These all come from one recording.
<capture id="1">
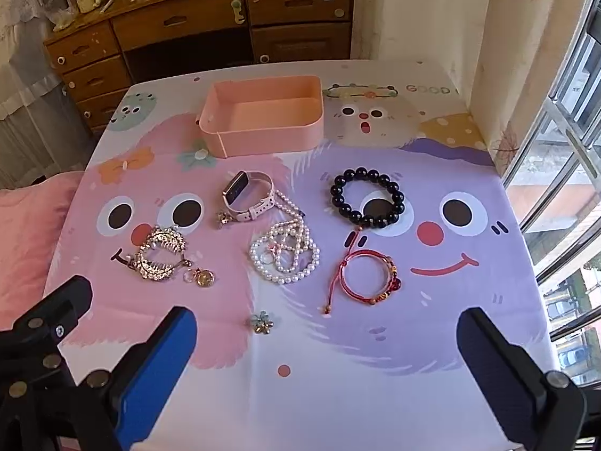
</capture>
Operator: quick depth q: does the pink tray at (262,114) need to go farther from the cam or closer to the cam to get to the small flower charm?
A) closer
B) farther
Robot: A)
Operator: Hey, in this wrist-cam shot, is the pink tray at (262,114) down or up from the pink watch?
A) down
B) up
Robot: B)
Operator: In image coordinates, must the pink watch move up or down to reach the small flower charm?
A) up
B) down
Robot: B)
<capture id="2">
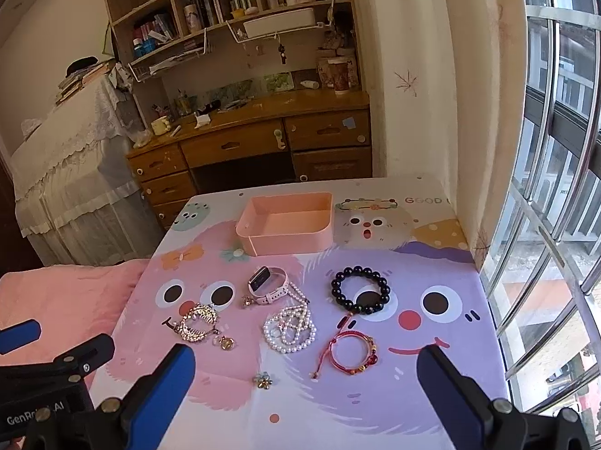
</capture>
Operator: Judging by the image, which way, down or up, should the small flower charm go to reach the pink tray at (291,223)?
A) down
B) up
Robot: B)
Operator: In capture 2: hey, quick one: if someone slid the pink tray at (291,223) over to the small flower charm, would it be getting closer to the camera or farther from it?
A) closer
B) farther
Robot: A)
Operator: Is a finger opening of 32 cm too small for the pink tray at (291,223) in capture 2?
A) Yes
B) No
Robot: B)
